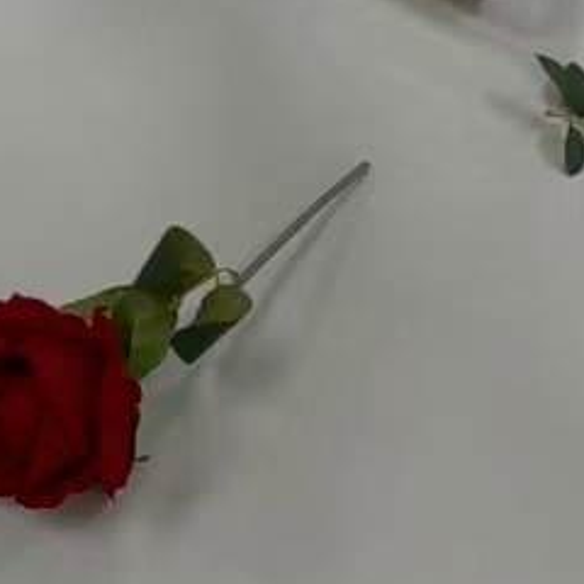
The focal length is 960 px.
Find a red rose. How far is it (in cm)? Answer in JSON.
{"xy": [37, 405], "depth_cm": 33.9}
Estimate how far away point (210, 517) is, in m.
0.413
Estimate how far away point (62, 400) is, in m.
0.338
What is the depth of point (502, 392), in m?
0.517
